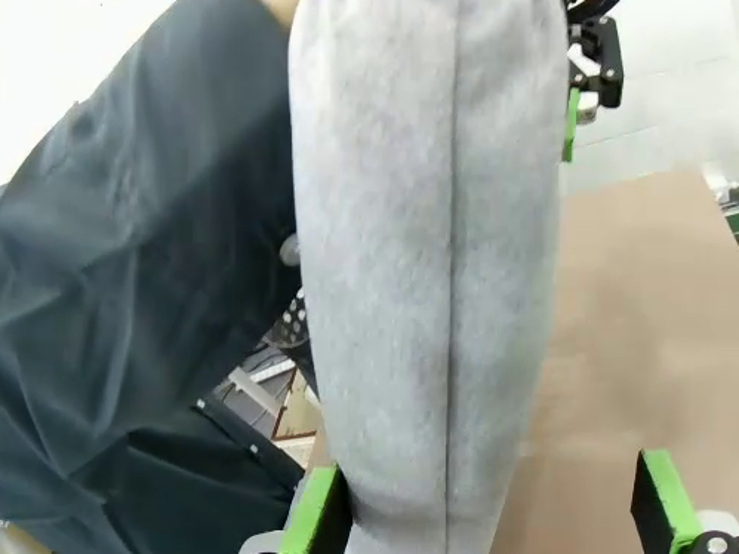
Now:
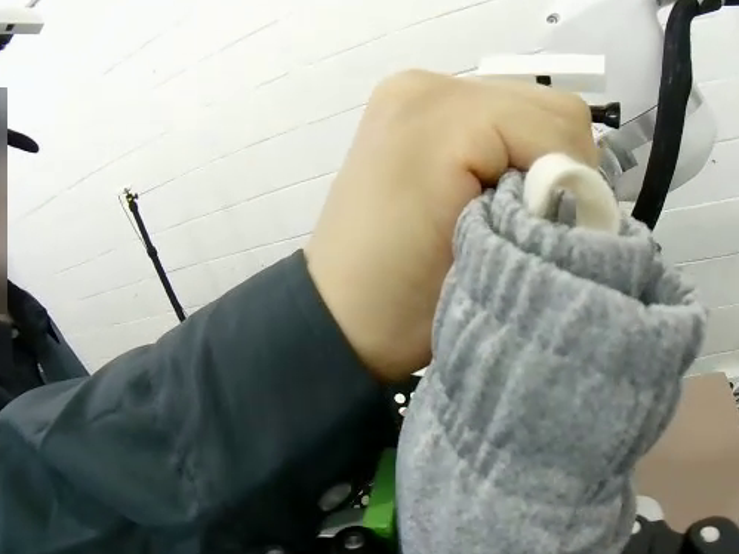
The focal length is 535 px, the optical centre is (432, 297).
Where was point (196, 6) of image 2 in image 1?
out of view
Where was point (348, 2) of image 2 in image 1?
out of view
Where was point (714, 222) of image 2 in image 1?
[676, 33]
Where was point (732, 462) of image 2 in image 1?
[715, 249]
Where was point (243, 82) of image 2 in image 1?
out of view
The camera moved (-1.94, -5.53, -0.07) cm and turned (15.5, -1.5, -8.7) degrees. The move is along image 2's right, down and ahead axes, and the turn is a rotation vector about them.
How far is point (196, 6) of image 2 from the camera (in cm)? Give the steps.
Match in image 1: out of view, so can't triangulate
Depth by eye ≈ 158.1 cm
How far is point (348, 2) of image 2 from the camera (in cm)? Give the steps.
Match in image 1: out of view, so can't triangulate
Depth by eye ≈ 149.6 cm
